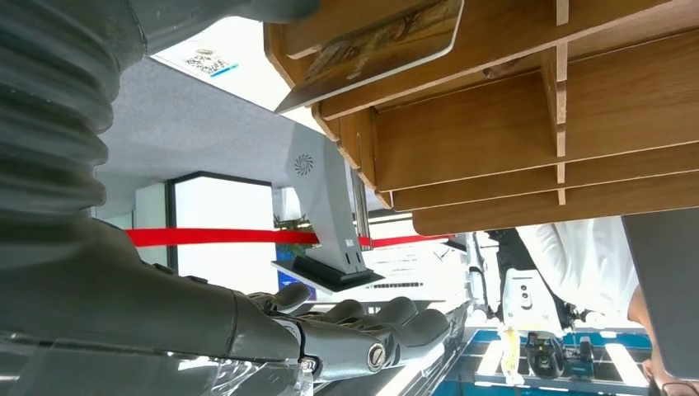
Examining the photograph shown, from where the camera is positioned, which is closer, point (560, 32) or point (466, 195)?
point (560, 32)

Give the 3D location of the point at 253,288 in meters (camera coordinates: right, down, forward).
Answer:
(-1.039, 0.941, 3.900)

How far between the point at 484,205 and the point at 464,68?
5.01 inches

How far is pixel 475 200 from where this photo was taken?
0.22 m

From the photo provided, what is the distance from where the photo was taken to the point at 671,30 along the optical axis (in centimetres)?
17.1

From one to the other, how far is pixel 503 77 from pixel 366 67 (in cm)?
13.9

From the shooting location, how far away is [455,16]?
100 millimetres

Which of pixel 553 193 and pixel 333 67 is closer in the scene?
pixel 333 67

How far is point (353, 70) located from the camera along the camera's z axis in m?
0.10

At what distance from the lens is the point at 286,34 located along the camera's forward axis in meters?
0.15

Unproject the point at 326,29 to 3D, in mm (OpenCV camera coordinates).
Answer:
(-9, -67, 137)

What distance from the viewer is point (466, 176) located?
0.20 meters

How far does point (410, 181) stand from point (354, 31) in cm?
10.6

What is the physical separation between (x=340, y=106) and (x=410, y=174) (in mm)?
72

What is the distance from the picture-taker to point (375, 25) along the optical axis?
0.13 m

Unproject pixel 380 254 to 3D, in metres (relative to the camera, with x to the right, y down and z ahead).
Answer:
(0.808, 1.292, 8.886)

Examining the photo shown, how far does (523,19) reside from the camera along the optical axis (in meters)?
0.13

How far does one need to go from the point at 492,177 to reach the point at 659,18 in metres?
0.11

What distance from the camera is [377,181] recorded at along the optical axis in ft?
0.75

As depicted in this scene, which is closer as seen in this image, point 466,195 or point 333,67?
point 333,67
